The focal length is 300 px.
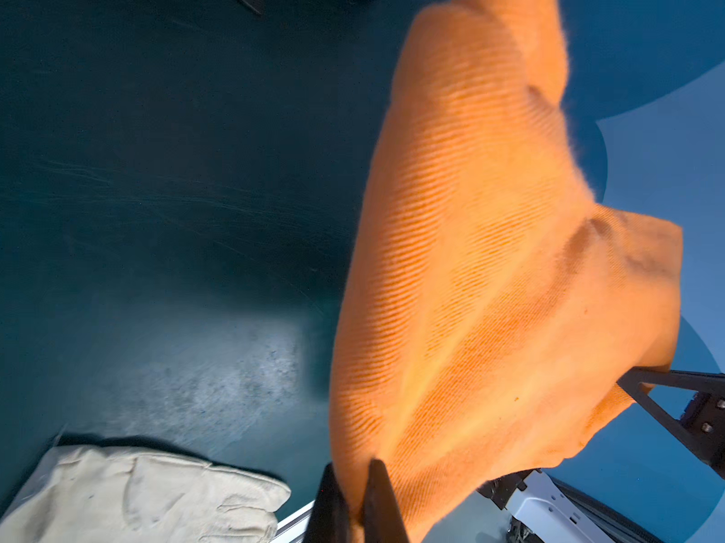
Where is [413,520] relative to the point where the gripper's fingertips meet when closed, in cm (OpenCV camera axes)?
(2.1, 4.6, 3.2)

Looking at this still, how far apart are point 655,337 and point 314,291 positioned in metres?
0.32

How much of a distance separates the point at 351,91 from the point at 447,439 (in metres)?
0.34

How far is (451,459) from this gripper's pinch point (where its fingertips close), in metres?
0.07

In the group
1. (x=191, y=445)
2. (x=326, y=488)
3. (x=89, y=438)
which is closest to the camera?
(x=326, y=488)

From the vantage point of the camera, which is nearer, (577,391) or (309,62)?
(577,391)

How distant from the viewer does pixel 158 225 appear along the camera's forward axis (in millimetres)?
260

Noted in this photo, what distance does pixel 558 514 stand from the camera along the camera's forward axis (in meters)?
0.40

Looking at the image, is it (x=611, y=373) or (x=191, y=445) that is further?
(x=191, y=445)

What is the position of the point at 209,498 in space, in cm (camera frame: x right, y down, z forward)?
(-16.0, 22.3, 31.3)

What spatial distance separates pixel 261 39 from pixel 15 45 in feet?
0.55

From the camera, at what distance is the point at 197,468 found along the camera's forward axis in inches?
11.78

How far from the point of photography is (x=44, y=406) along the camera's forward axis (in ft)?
0.77

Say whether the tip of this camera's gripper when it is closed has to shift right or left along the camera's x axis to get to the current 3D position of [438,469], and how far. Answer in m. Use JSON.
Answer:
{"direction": "right", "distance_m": 0.035}

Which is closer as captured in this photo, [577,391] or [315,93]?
[577,391]

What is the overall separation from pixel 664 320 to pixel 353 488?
311 millimetres

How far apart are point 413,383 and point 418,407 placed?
0.02 meters

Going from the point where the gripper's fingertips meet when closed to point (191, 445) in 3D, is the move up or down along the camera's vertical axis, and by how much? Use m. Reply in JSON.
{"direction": "down", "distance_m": 0.111}

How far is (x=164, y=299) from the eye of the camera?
269mm

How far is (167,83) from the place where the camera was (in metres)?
0.25

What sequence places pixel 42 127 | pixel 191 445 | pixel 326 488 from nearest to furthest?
pixel 326 488 → pixel 42 127 → pixel 191 445

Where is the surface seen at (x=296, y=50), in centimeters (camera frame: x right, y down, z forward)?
(-6.5, -20.4, 30.3)

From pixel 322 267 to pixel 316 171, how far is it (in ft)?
0.33

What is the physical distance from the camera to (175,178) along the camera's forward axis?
0.860 feet

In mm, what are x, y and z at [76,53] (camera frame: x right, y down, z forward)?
(-202, -145, 218)

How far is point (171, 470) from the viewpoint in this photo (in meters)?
0.28

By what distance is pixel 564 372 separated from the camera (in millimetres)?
199
